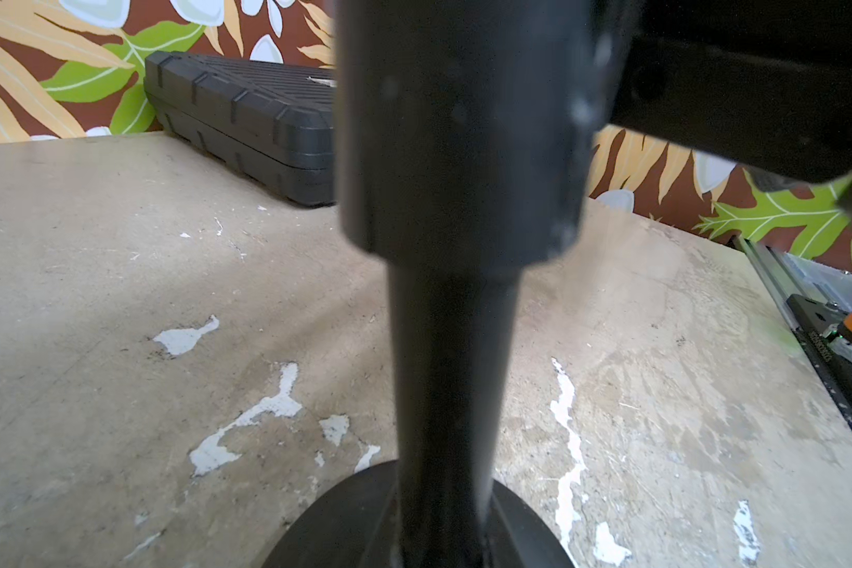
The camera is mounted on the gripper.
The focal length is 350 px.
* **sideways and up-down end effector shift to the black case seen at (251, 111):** 16.7 centimeters to the left, 9.3 centimeters up.
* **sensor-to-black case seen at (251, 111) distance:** 30.4 centimeters.
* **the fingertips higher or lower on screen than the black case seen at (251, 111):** Lower.
